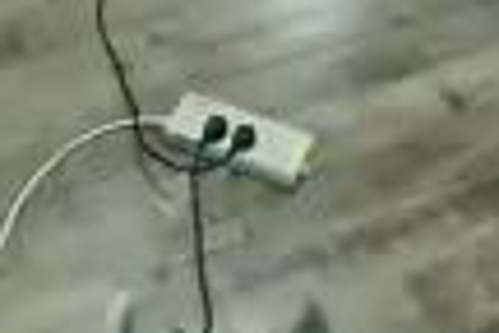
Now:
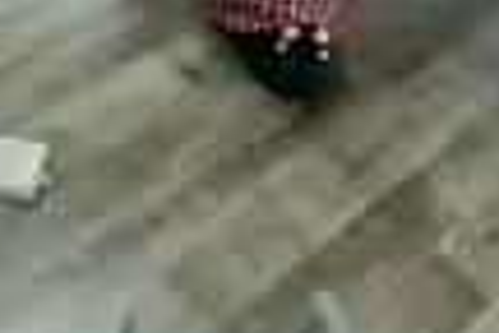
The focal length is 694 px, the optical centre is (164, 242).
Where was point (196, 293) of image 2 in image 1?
[432, 304]
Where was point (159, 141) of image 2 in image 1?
[416, 155]
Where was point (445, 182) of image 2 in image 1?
out of view
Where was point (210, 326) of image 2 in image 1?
out of view
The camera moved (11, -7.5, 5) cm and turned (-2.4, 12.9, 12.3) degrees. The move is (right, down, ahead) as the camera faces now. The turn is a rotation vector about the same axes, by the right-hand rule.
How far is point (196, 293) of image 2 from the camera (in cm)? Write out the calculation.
Match in image 1: (432, 304)
Lens distortion: too large to triangulate
Depth by eye: about 83.9 cm
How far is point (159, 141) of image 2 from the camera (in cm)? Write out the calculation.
Match in image 1: (416, 155)
Lens distortion: too large to triangulate
Depth by eye: about 95.5 cm
